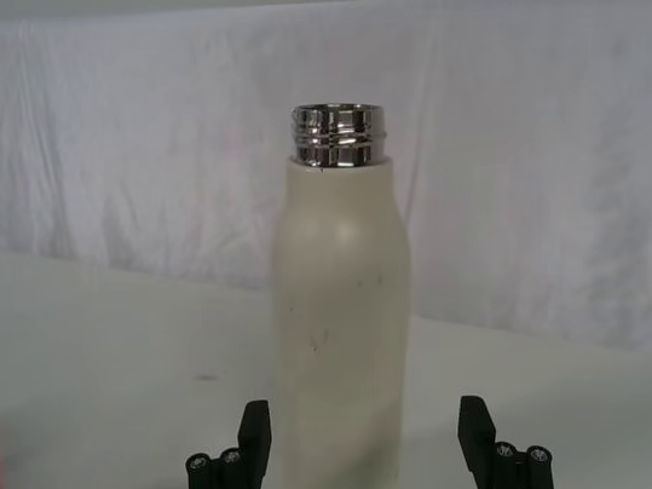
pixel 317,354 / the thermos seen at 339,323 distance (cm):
2
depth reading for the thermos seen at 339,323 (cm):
20
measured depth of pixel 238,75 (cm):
55
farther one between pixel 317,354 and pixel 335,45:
pixel 335,45
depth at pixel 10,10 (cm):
93
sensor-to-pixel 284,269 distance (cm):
21
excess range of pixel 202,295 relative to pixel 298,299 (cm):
35
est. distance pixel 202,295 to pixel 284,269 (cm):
37
